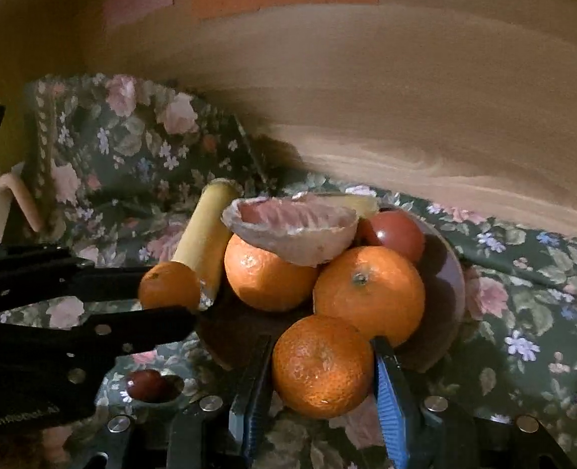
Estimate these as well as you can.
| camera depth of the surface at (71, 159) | 30cm |
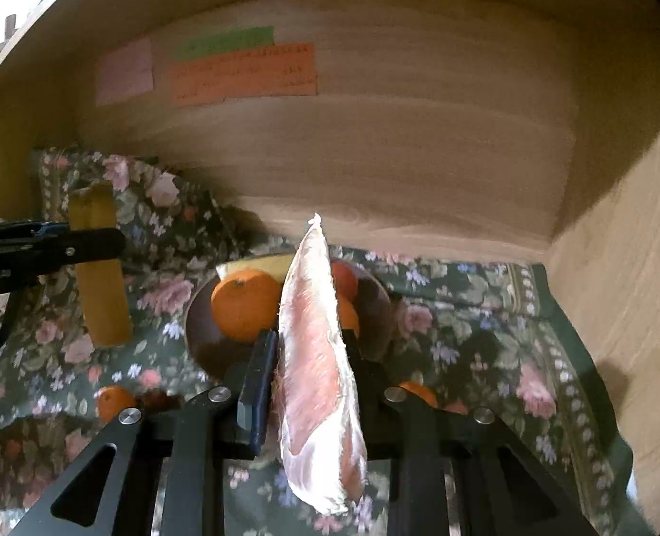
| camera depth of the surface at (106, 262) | 14cm |
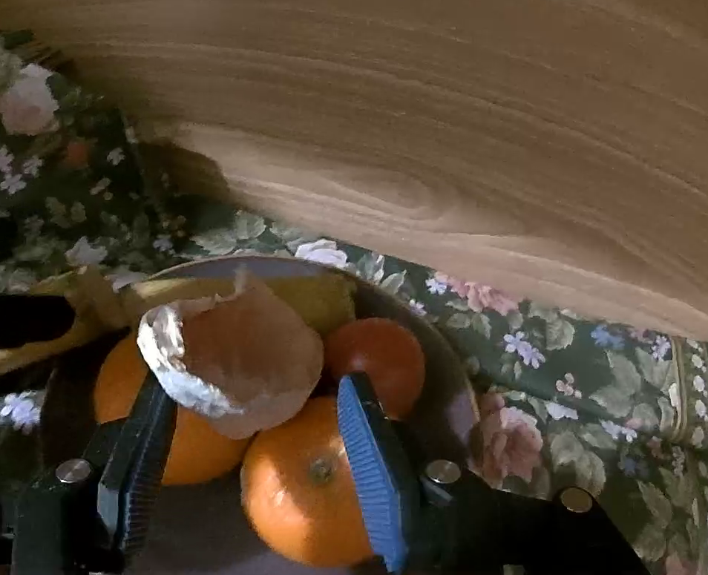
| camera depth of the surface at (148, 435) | 9cm |
